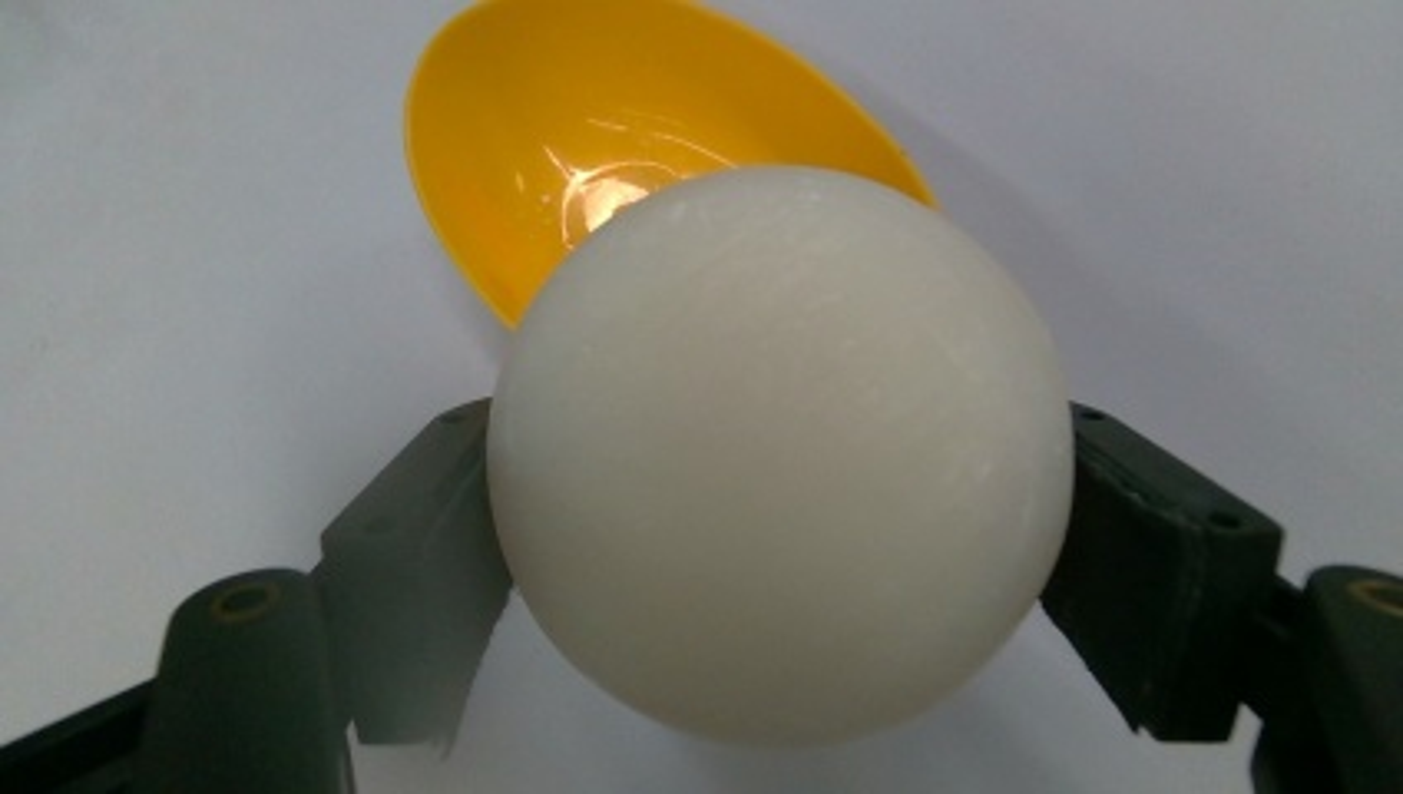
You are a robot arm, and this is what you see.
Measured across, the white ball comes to 6.2 cm.
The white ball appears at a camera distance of 6.8 cm.
